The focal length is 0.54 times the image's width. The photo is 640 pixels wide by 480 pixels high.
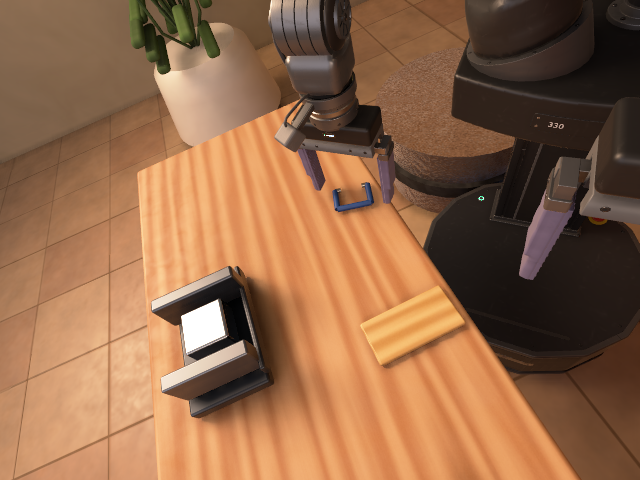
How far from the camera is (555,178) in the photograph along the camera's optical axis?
221 millimetres

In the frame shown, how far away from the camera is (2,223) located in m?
2.168

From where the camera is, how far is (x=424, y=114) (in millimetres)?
1272

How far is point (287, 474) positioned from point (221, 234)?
1.243 ft

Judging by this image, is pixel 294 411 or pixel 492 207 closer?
pixel 294 411

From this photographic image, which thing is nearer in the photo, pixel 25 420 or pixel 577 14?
pixel 577 14

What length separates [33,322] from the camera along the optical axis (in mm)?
1676

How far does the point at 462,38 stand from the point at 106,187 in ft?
7.583

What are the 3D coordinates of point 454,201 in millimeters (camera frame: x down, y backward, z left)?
(-131, -1198, -458)

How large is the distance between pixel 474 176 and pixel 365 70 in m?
1.254

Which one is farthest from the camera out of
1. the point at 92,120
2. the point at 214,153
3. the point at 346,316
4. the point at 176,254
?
the point at 92,120

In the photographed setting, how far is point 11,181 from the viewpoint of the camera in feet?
7.900

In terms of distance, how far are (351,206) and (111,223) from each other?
5.932 feet

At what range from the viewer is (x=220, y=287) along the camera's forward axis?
47.9 centimetres

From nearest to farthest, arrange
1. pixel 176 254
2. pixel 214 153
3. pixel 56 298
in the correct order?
1. pixel 176 254
2. pixel 214 153
3. pixel 56 298

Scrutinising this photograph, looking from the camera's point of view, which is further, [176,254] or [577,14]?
[176,254]

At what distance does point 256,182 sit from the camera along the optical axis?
67.1 centimetres

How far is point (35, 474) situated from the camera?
1.281m

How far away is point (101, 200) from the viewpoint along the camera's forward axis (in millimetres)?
2062

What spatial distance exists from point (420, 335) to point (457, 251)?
72.6 centimetres

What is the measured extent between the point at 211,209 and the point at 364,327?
1.215 ft

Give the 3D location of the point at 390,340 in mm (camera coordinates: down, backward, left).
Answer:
(127, -446, -89)

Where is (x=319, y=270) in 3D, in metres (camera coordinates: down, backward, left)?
(0.046, -0.535, 0.001)
